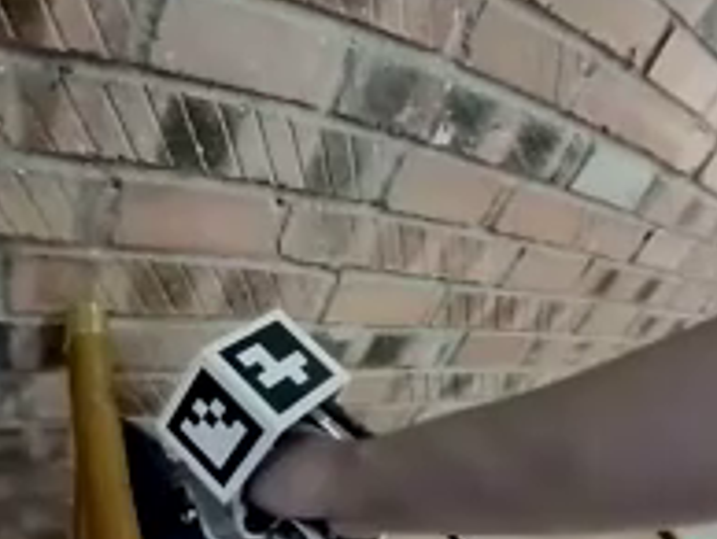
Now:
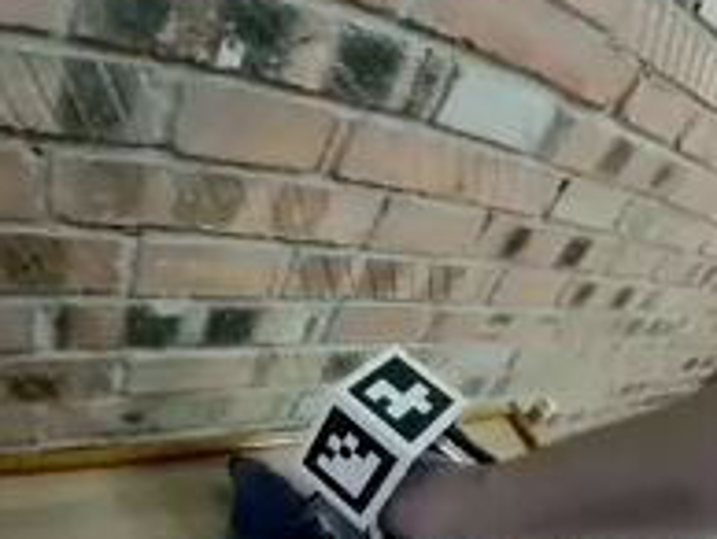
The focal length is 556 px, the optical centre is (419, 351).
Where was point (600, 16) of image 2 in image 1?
[696, 106]
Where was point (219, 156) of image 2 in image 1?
[414, 212]
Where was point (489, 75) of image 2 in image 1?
[614, 152]
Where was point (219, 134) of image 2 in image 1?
[419, 195]
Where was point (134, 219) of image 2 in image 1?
[340, 260]
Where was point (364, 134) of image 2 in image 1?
[519, 197]
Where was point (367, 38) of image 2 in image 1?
[537, 125]
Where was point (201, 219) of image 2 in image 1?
[388, 262]
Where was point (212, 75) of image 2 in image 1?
[427, 150]
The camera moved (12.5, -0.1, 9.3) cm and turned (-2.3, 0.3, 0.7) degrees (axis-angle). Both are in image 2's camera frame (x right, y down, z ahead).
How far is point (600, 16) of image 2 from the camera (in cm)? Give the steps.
In image 1: (696, 106)
Lens distortion: too large to triangulate
Estimated depth ≈ 39.0 cm
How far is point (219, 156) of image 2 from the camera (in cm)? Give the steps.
In image 1: (414, 212)
Lens distortion: too large to triangulate
Estimated depth ≈ 34.5 cm
